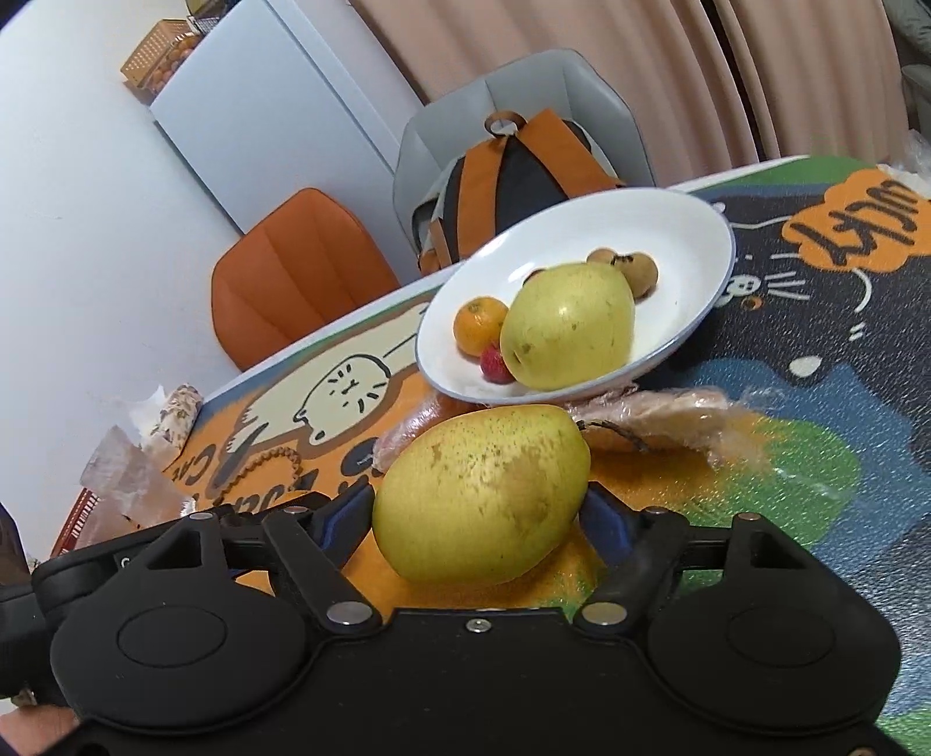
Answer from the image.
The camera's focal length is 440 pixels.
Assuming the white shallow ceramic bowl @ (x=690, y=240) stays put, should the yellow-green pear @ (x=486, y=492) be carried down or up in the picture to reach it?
Up
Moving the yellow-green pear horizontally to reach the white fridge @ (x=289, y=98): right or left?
Left
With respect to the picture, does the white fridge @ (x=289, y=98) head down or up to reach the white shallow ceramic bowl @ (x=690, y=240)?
Down
